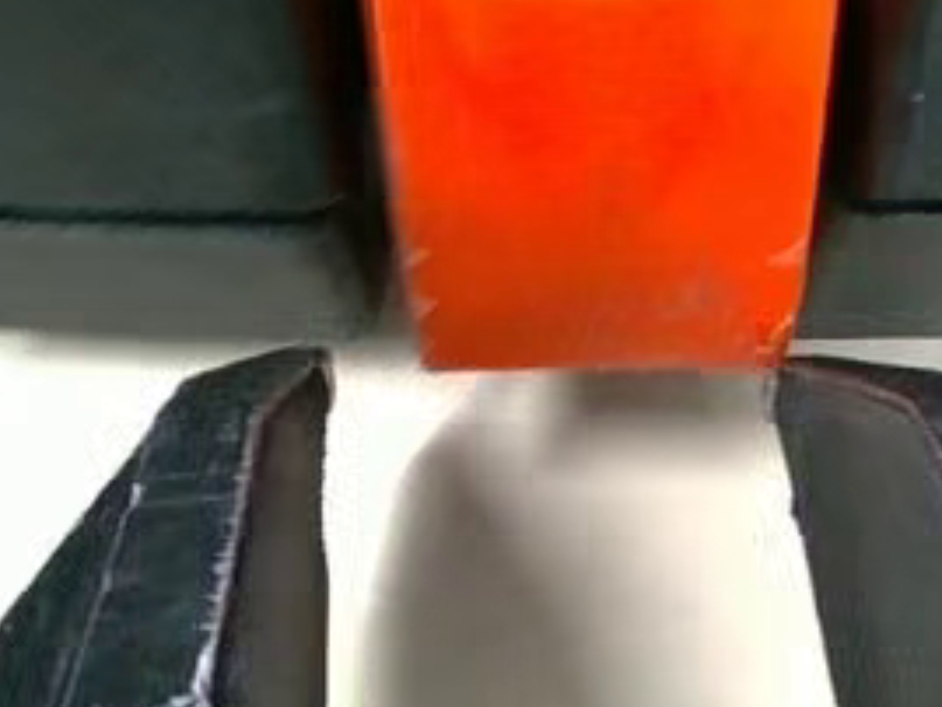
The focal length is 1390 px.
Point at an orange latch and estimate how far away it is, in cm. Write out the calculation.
Position in the image: (604, 120)
Opposite edges: (383, 128), (824, 110)
Apparent size = √((824 - 383)² + (128 - 110)²) = 441 px
Real size ≈ 2.6 cm
Depth = focal length × real size / apparent size = 1390 × 2.6 / 441 = 8.2 cm
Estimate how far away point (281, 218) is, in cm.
9.8
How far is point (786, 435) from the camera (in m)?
0.108
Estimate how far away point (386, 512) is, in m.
0.123
